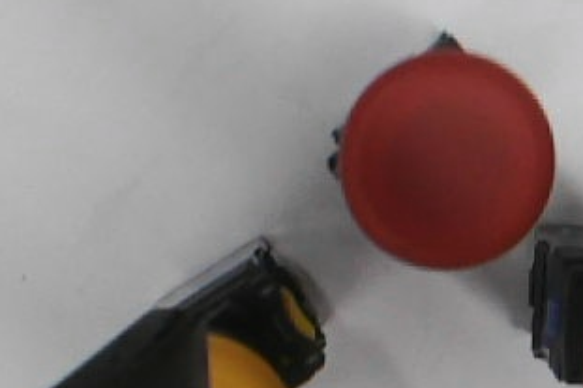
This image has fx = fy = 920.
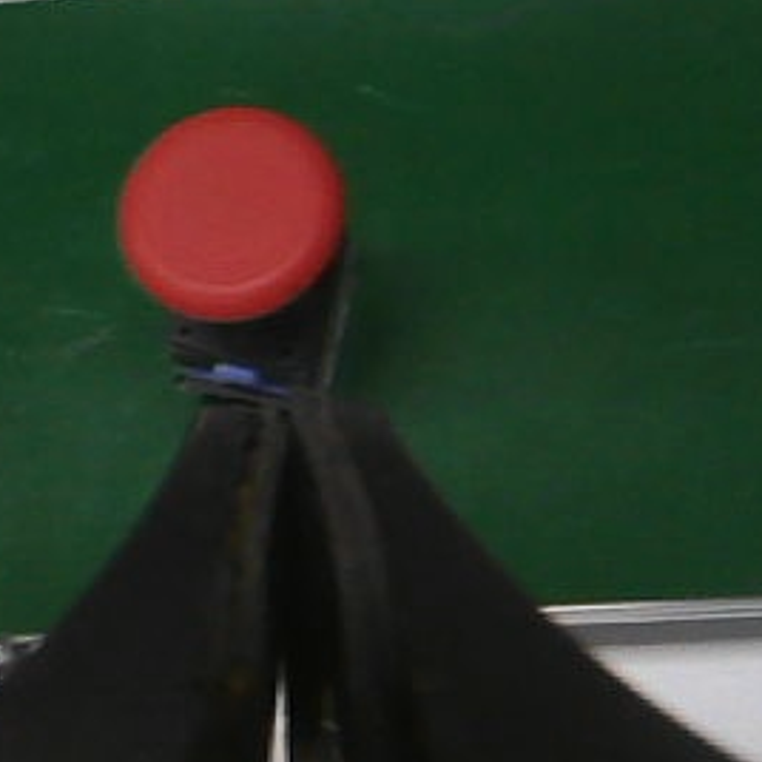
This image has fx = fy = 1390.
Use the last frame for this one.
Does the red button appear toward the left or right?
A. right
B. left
B.
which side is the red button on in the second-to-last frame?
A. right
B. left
A.
